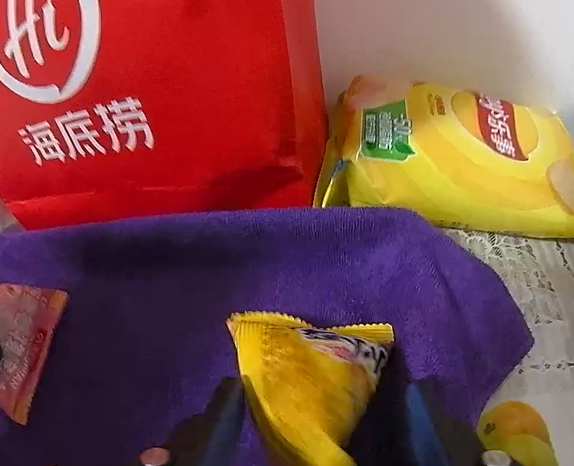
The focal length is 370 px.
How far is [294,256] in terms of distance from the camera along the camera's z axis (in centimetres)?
18.0

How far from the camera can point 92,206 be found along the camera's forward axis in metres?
0.201

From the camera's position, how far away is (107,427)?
5.81 inches

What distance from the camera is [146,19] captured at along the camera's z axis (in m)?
0.117

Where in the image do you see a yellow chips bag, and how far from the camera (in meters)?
(463, 159), 0.181 meters

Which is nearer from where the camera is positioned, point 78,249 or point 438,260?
point 438,260

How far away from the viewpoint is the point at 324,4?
0.719 ft

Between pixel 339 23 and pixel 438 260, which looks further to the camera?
pixel 339 23

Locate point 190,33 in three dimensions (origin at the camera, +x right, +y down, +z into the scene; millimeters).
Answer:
(-37, -75, 121)

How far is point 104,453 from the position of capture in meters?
0.139

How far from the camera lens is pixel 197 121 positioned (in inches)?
5.96

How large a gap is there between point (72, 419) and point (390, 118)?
0.235 meters

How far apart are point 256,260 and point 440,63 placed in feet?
0.635

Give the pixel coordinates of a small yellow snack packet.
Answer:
[312, 395]

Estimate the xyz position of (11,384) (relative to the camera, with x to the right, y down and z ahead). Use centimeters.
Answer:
(-15.6, 7.4, 15.1)

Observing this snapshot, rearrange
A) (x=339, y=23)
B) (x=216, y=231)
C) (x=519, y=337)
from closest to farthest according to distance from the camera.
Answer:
(x=519, y=337) → (x=216, y=231) → (x=339, y=23)

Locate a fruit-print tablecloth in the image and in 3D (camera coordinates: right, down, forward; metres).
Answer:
(566, 317), at (0.146, 0.039, 0.151)

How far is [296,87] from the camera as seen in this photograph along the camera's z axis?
0.143 m

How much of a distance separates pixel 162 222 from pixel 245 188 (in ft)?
0.159

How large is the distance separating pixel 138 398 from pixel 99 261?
8.8 cm
